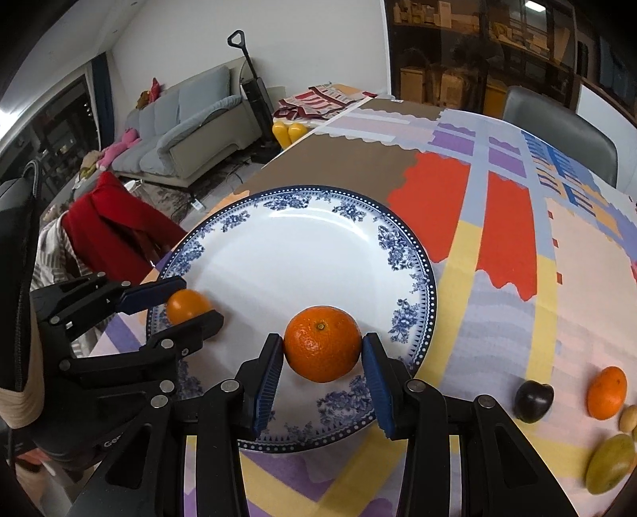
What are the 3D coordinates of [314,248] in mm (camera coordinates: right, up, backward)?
(-6, 20, -190)

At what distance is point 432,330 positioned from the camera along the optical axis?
0.13 metres

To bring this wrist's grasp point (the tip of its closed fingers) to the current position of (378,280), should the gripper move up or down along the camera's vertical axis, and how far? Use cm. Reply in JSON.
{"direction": "up", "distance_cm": 3.2}

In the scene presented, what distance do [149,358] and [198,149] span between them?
1755 mm

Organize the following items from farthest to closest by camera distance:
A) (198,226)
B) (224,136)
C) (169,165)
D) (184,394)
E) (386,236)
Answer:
(224,136) > (169,165) > (198,226) > (386,236) > (184,394)

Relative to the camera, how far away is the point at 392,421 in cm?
6.3

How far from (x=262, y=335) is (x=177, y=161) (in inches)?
64.87

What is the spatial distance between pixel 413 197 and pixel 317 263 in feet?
0.39

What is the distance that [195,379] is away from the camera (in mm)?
133

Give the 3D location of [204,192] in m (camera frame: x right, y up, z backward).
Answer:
(-0.904, 0.630, -1.661)

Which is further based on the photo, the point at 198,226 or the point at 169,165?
the point at 169,165

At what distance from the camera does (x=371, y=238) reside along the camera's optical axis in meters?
0.18

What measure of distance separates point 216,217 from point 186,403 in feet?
0.62

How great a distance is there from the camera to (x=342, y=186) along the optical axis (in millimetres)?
242

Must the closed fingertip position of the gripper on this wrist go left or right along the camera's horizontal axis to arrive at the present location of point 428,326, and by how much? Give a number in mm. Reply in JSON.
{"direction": "right", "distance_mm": 61}

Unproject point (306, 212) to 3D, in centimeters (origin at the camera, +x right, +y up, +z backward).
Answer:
(-1.4, 5.5, -21.3)

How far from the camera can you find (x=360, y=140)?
1.004 ft

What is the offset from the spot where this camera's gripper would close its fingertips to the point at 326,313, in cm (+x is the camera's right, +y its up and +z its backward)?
(0.1, 1.8, 1.6)

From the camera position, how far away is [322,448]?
112 millimetres

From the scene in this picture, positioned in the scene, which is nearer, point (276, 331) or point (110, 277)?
point (276, 331)

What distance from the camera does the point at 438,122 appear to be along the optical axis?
338mm

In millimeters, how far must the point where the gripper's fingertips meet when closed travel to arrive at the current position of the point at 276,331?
40

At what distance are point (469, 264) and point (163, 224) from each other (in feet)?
1.39

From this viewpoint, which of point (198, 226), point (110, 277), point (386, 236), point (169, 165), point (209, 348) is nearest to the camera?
point (209, 348)

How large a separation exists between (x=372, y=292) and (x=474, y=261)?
9.1 centimetres

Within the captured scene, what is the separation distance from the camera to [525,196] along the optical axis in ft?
0.68

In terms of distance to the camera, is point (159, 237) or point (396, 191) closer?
point (396, 191)
